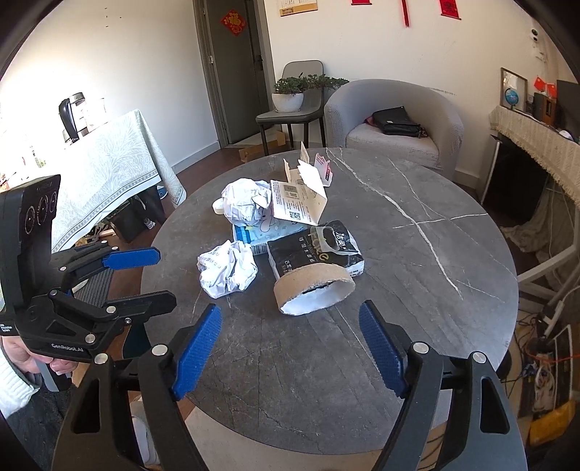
camera range to the spot at column 360, row 319: 11.2 centimetres
extra camera distance the spot at column 227, row 223 compared to the spot at column 104, row 319: 18.0 centimetres
the spot at column 203, row 106 camera depth: 192.8 centimetres
the spot at column 183, row 267 z distance from camera: 22.5 centimetres
depth reading for the spot at column 306, row 63: 126.4 centimetres
Distance (the spot at column 360, row 319, the spot at column 104, row 319): 15.1 centimetres
